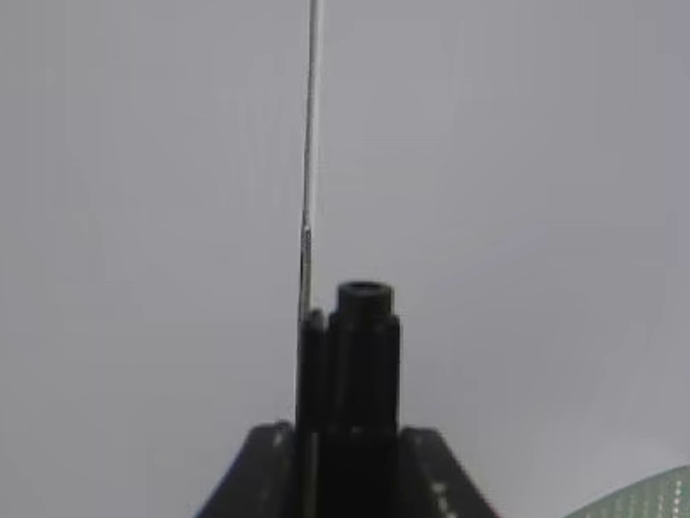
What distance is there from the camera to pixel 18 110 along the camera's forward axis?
0.846 feet

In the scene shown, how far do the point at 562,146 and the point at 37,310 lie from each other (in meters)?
0.274

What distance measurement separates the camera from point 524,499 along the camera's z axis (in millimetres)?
491

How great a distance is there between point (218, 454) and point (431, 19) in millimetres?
199

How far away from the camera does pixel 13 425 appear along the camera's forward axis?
0.915 feet

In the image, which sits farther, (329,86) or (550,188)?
(550,188)

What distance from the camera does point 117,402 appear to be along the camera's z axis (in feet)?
0.992

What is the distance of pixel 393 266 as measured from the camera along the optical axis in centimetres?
37.7

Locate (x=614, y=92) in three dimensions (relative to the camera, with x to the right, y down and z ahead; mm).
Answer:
(141, -87, 453)

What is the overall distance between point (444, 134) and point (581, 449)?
0.786ft

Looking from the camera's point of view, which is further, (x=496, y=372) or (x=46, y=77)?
(x=496, y=372)

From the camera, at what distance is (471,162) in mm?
394

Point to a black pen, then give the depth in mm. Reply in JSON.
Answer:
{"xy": [357, 398], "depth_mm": 104}

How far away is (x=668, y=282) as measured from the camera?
537 millimetres

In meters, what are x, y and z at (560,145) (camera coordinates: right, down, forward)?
(0.108, -0.057, 0.434)

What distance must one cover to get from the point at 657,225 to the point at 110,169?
0.351 metres

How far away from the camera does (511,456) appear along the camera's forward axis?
18.61 inches
